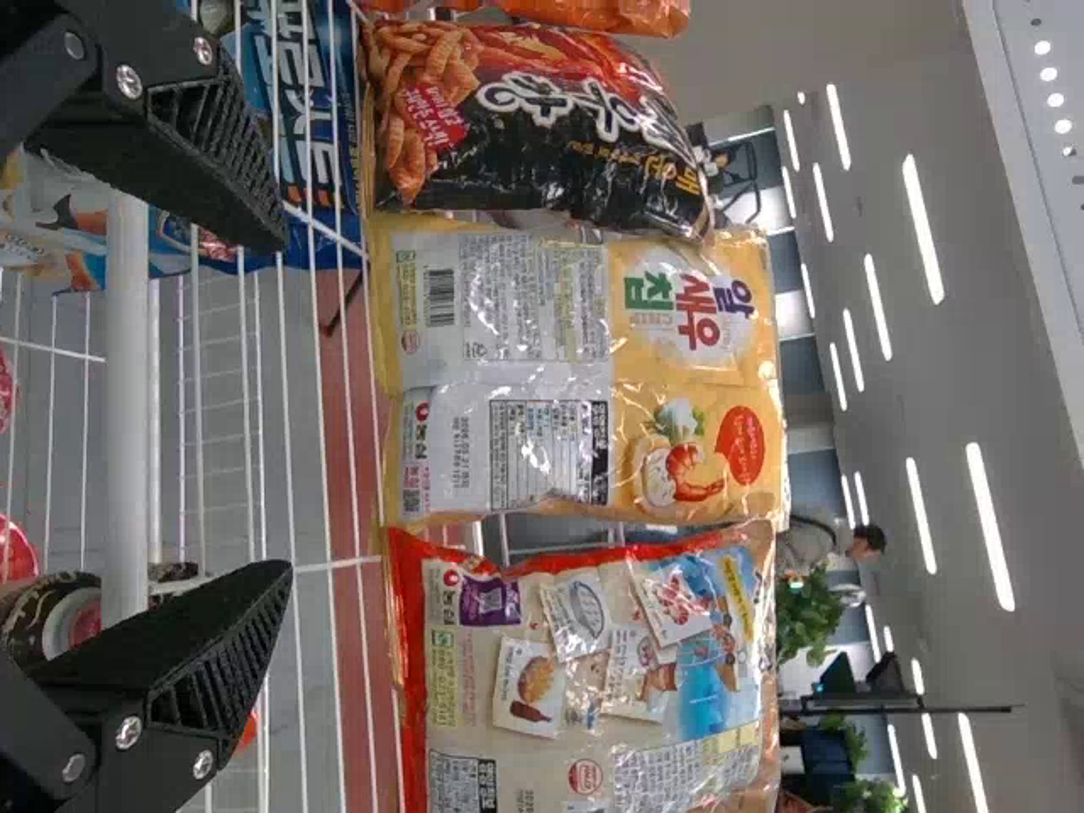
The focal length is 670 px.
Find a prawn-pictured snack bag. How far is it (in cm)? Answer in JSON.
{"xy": [634, 727], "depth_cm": 30.0}
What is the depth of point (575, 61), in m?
0.372
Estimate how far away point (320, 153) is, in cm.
40.8
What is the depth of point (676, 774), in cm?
30.5
